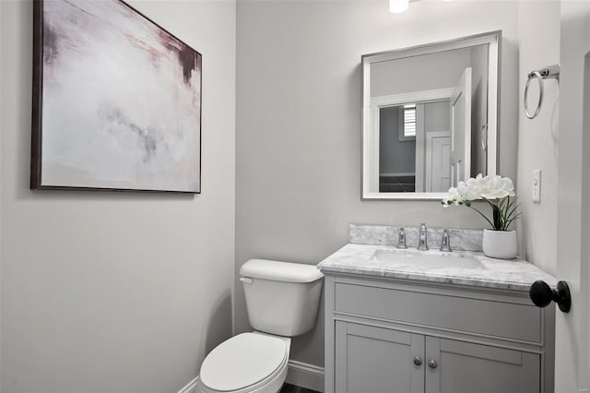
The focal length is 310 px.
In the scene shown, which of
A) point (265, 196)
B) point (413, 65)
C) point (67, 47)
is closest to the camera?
point (67, 47)

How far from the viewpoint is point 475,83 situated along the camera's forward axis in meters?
1.50

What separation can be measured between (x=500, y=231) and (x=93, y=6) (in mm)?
1816

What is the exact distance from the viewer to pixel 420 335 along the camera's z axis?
1.10 metres

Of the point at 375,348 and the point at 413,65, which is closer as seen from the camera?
the point at 375,348

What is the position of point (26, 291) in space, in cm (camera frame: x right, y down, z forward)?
(-83, 29, 95)

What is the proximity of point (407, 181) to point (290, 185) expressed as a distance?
665mm

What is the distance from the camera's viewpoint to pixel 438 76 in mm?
1568

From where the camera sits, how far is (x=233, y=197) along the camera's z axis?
201 cm

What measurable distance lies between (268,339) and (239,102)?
1416mm

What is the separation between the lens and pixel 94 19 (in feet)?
3.60

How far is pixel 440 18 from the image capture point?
1.55m

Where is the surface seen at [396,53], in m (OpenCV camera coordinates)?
(0.53, -0.75, 1.61)

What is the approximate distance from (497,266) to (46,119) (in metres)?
1.67

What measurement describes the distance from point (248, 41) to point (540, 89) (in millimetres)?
1589

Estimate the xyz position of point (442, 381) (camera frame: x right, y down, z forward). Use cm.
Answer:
(51, 65, 107)

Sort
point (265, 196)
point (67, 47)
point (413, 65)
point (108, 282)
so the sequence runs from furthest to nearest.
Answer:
point (265, 196)
point (413, 65)
point (108, 282)
point (67, 47)

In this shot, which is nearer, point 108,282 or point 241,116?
point 108,282

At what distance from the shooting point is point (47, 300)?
1002 mm

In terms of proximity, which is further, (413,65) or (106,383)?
(413,65)

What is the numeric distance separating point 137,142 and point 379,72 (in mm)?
1259

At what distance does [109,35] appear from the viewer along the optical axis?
1153 millimetres

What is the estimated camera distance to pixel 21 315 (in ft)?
3.07
